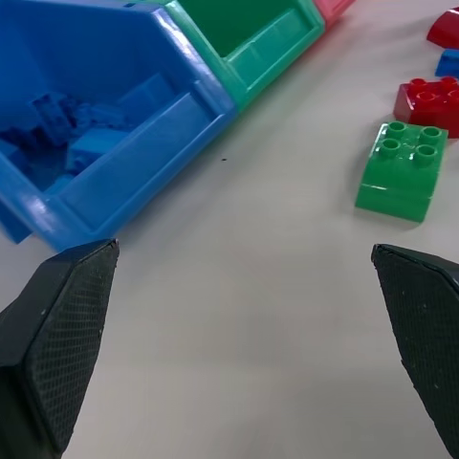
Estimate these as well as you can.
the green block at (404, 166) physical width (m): 0.032
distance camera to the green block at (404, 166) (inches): 7.1
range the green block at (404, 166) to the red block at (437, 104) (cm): 6.4
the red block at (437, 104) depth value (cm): 21.3
